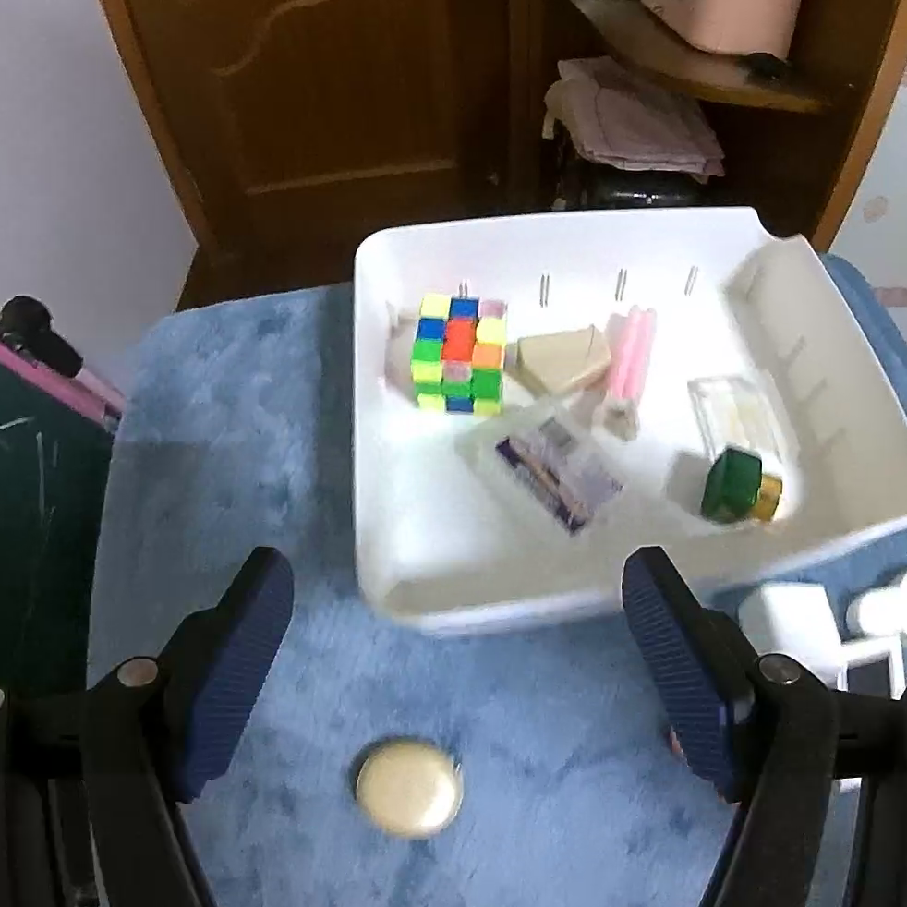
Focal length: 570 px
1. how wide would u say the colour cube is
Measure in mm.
51 millimeters
